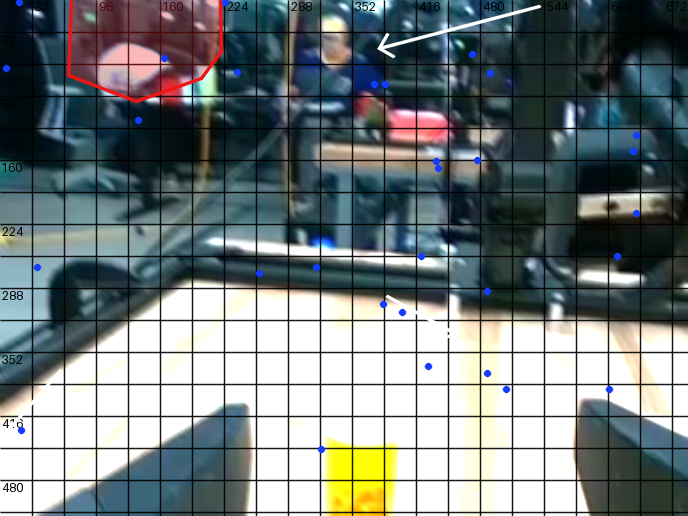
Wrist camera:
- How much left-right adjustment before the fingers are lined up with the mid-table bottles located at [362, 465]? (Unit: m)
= left by 0.009
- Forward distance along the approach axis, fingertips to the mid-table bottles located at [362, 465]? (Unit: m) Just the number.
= 0.221
